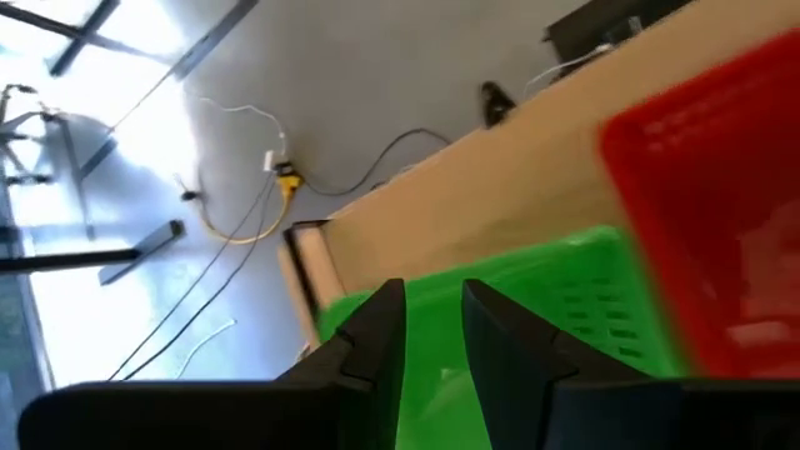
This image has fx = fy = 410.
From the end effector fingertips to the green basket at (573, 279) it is 88mm.
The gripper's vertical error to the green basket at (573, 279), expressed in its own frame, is 23mm down.
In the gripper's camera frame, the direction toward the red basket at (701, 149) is up.
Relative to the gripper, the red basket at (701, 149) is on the right.
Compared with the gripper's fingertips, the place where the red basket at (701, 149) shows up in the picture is higher.
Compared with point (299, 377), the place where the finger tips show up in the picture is higher.
